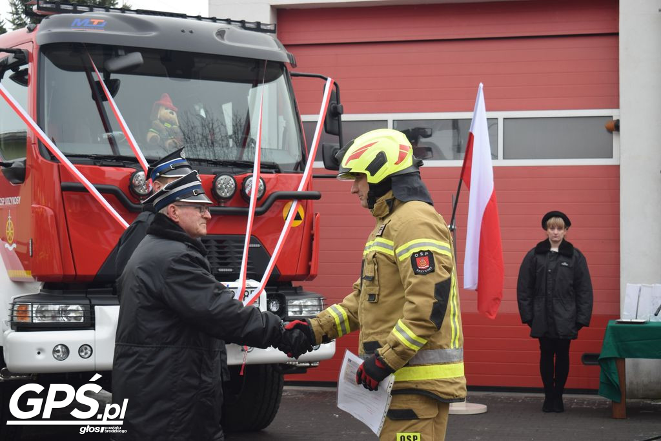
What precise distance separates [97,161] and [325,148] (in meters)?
1.93

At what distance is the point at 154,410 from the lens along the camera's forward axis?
4.13 m

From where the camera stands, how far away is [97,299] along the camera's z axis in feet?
22.4

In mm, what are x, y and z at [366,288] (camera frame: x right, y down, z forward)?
(166, 311, 4480)

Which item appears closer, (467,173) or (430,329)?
(430,329)

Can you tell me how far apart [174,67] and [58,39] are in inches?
35.6

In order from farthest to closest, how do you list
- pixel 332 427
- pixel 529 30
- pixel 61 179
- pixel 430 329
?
1. pixel 529 30
2. pixel 332 427
3. pixel 61 179
4. pixel 430 329

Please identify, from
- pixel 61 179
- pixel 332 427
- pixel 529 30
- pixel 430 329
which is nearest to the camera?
pixel 430 329

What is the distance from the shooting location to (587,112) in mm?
10539

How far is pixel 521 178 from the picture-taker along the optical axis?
1070 cm

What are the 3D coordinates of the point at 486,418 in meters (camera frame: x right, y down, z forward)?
(1.48, 1.88, 9.35)

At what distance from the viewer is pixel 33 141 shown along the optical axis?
6.93 m

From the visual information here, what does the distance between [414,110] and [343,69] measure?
929mm

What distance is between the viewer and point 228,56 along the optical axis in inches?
305

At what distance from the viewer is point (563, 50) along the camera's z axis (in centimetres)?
1059

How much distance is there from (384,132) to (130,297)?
1.40 metres

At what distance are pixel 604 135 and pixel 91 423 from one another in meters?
6.34

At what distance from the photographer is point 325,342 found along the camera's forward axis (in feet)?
16.5

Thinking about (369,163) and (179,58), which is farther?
(179,58)

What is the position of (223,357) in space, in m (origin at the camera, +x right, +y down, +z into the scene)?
(-0.51, 0.65, 4.68)

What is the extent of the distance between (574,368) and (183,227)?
23.4 ft

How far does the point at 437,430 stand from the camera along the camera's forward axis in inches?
173
